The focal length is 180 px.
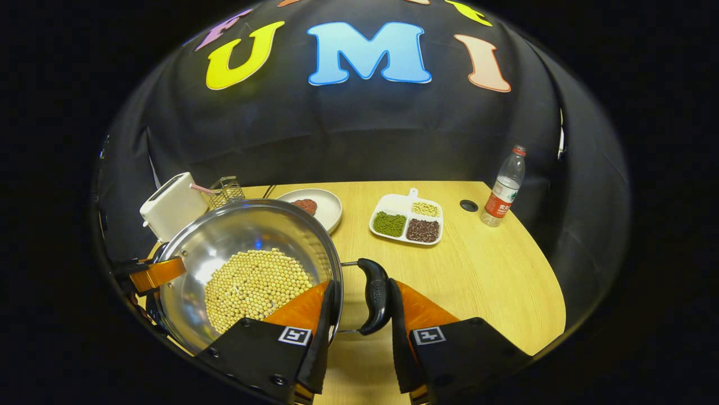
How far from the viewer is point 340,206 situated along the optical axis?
16.71 inches

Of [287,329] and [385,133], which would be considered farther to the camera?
[385,133]

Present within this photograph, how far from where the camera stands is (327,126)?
0.485 meters

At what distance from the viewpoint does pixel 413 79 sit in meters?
0.382

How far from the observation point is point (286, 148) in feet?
1.723

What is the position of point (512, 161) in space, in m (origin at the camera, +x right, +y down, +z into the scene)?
(0.332, -0.113, 0.279)

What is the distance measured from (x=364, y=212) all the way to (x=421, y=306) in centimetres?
35.6

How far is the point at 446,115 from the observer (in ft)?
1.452

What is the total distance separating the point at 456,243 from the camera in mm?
343

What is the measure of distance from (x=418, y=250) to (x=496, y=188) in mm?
251

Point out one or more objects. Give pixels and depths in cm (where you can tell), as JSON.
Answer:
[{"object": "water bottle", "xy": [502, 188]}, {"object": "steel pot", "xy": [236, 230], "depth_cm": 22.4}, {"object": "white toaster", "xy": [172, 205]}]

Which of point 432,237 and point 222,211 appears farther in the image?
point 432,237

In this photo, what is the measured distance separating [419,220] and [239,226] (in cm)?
35.7

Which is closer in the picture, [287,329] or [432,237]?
[287,329]

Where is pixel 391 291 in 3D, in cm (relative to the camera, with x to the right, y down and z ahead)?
(2.3, 7.0, 11.9)

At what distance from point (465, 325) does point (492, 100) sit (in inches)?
26.87

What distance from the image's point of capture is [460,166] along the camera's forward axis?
544 mm

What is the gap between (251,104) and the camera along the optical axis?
16.26 inches
